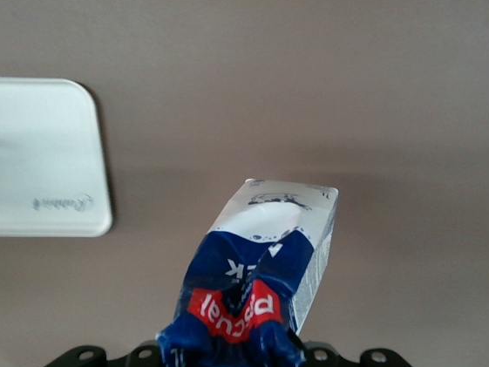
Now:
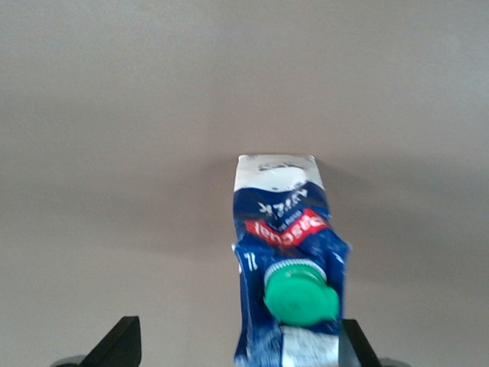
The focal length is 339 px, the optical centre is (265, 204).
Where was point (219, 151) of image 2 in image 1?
[338, 147]
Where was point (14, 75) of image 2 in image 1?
[193, 110]
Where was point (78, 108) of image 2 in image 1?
[238, 128]
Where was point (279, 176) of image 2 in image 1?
moved
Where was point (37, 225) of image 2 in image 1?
[201, 217]
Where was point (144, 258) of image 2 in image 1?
hidden
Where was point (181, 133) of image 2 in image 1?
[312, 137]
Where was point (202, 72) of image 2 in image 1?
[327, 94]
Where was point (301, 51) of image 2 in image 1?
[395, 73]
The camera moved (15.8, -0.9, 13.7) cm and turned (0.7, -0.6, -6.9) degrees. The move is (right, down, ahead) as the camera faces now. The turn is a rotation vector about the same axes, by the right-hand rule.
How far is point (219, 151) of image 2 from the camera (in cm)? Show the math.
Match in image 1: (338, 147)
Lens distortion: small
With the camera's turn undone = (338, 147) rotated by (-0.7, 0.6, 6.9) degrees = (348, 161)
Disparity in x = 348 - 219 = 129 px
Pixels from centre = 348 - 265 = 83 px
Depth = (focal length · move right - pixels from centre · move ahead) / disparity = (339 · 15.8 - 83 · 13.7) / 129 = (5356.2 - 1137.1) / 129 = 4219.1 / 129 = 32.7 cm
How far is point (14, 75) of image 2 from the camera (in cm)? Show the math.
Match in image 1: (193, 110)
Lens distortion: small
With the camera's turn undone = (193, 110) rotated by (-0.7, 0.6, 6.9) degrees = (208, 107)
Disparity in x = 208 - 14 = 194 px
Pixels from centre = 208 - 265 = -57 px
Depth = (focal length · move right - pixels from centre · move ahead) / disparity = (339 · 15.8 - (-57) · 13.7) / 194 = (5356.2 - (-780.9)) / 194 = 6137.1 / 194 = 31.6 cm
